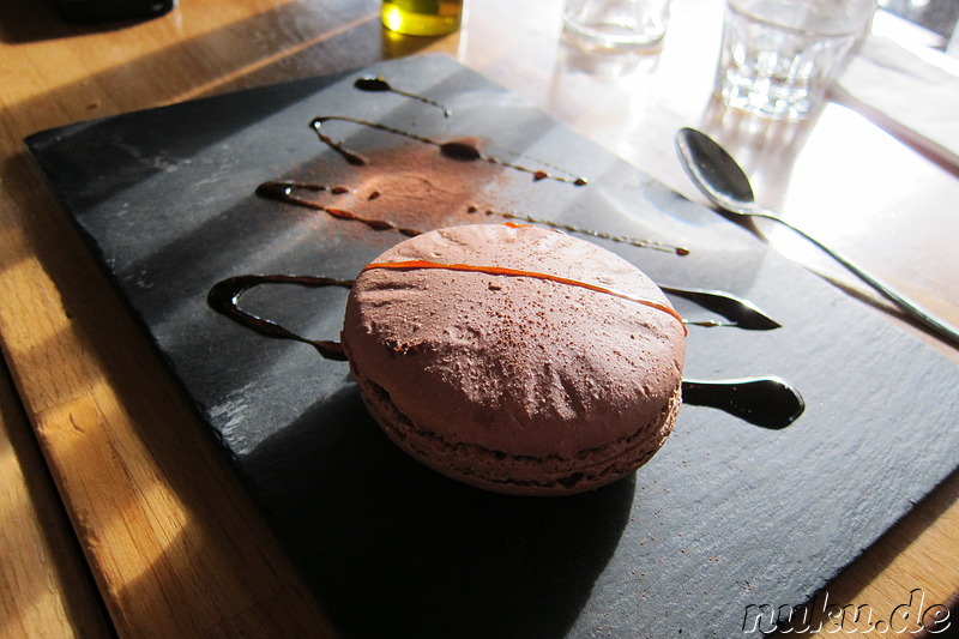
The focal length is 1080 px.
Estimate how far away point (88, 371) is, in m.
0.237
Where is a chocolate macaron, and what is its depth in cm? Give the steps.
Position in the image: (514, 356)
Opposite edges: (347, 315), (680, 399)
Apparent span = sqrt((680 - 347)**2 + (399 - 315)**2) = 343 px
True span ~ 6.8 cm
Depth = focal length * true span / apparent span = 1080 * 6.8 / 343 = 21.4 cm
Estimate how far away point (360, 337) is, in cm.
21.8
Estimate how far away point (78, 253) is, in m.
0.269
